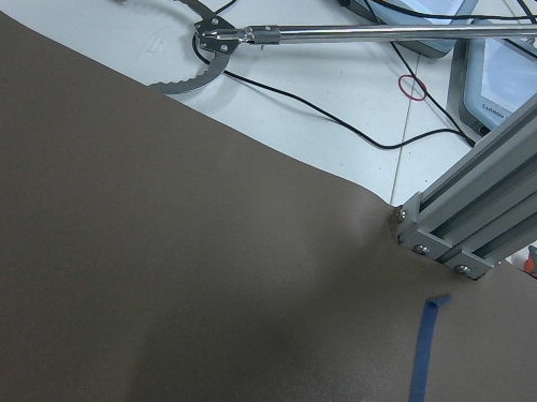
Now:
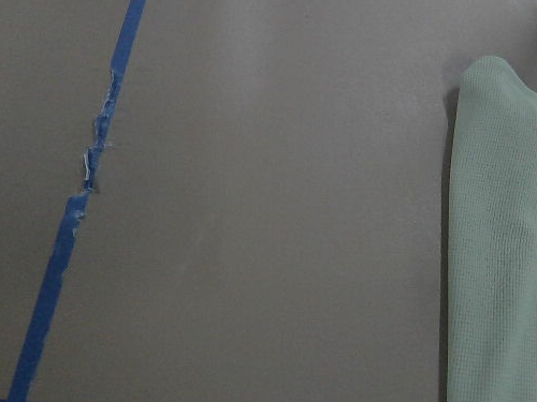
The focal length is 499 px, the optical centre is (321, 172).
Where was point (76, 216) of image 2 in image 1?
out of view
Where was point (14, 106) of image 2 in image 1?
out of view
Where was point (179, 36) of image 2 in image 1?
out of view
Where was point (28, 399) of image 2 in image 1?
out of view
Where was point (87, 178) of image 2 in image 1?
out of view
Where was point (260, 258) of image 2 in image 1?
out of view
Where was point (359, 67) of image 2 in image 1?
out of view
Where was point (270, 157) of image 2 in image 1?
out of view
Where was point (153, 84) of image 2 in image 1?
out of view
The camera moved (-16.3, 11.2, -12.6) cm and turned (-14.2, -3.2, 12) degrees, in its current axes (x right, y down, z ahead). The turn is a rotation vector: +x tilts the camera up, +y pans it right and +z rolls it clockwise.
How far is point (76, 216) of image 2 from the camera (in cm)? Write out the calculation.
Same point in image 1: out of view, so can't triangulate
Estimated depth ~ 28.5 cm
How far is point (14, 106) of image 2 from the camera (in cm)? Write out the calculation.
Same point in image 1: out of view, so can't triangulate
Estimated depth ~ 30.0 cm
